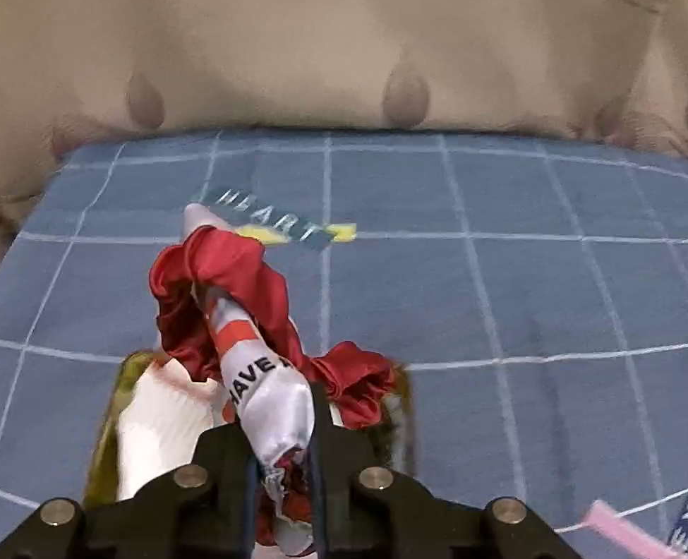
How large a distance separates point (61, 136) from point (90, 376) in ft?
1.166

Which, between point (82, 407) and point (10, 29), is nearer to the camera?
point (82, 407)

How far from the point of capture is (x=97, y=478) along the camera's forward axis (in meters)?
0.194

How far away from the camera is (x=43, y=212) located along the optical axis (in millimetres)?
384

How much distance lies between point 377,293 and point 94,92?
0.390 m

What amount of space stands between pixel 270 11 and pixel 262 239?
0.706 ft

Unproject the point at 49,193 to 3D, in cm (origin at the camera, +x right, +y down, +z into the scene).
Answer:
(-33.1, -9.9, 40.3)

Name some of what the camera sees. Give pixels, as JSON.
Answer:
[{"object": "gold-lined box", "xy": [118, 423]}]

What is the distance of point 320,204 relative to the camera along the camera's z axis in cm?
39.7

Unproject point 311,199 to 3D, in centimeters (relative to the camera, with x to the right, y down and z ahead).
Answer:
(-3.0, -7.5, 40.2)

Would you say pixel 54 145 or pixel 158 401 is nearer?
pixel 158 401

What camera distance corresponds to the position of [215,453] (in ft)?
0.272

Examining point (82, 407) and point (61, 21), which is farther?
point (61, 21)

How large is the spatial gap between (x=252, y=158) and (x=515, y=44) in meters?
0.312

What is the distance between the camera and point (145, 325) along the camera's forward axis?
0.315m

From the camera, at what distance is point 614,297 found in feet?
1.104

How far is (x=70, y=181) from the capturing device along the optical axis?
1.376ft

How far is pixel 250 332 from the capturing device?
9.4 centimetres
